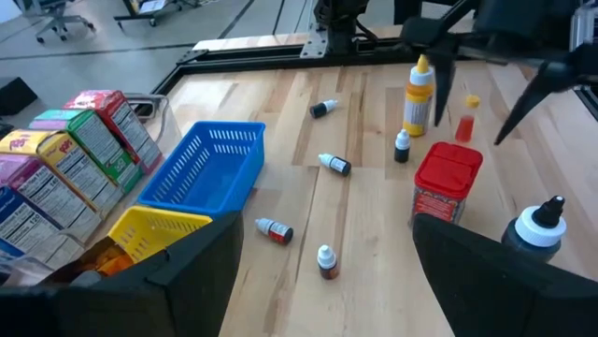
[request] i need the depth for the spot at pixel column 221, row 302
I need it in m. Answer in a sentence.
[reply] The z-distance from the camera to the spot at pixel column 221, row 302 is 0.088 m.
[request] i need the depth for the yellow bottle at pixel column 420, row 94
I need it in m. Answer in a sentence.
[reply] The z-distance from the camera to the yellow bottle at pixel column 420, row 94 is 0.388 m.
[request] i need the depth for the spot at pixel column 462, row 262
I need it in m. Answer in a sentence.
[reply] The z-distance from the camera to the spot at pixel column 462, row 262 is 0.080 m.
[request] i need the depth for the spot at pixel column 381, row 116
I need it in m. Answer in a sentence.
[reply] The z-distance from the camera to the spot at pixel column 381, row 116 is 0.476 m.
